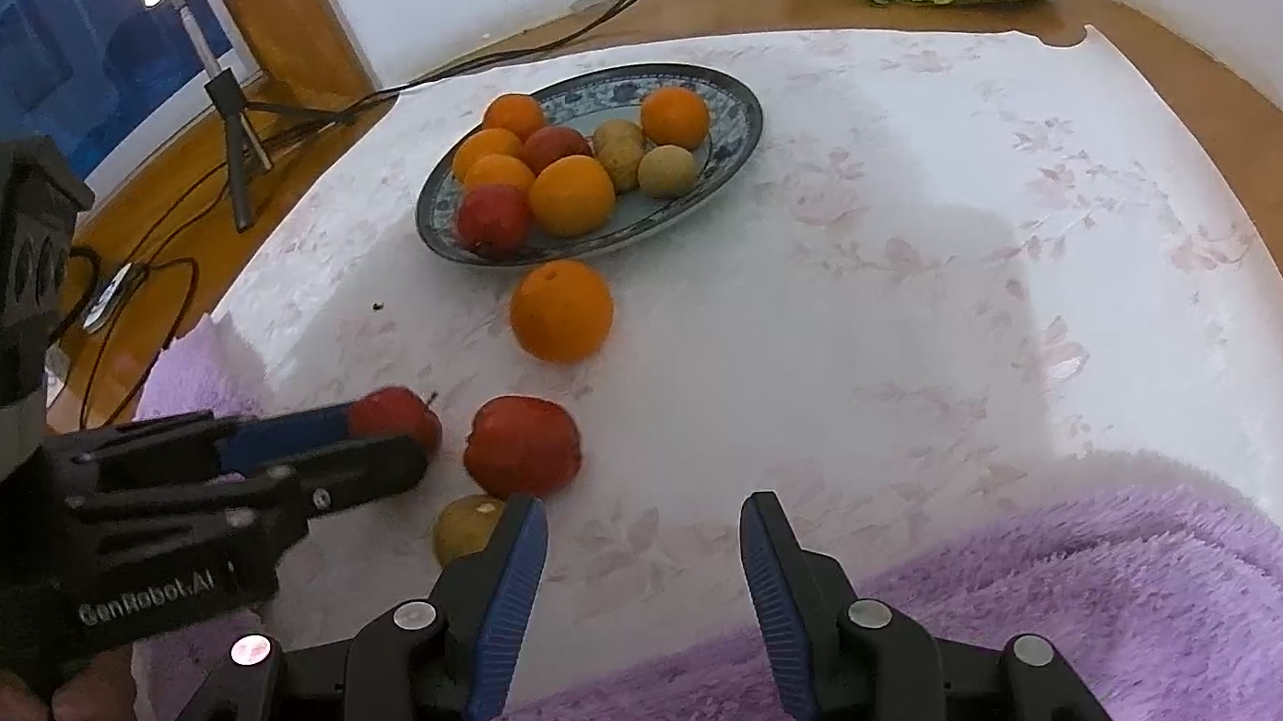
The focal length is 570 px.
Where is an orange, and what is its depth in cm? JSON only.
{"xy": [561, 310], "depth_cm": 18.1}
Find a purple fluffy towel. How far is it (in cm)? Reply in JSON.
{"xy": [1059, 619], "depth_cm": 8.9}
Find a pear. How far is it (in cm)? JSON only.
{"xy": [465, 527], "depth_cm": 14.4}
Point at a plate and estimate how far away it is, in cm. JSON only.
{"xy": [736, 140], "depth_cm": 24.4}
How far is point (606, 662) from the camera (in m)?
0.135
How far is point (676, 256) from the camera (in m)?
0.221
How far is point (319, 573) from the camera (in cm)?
17.0
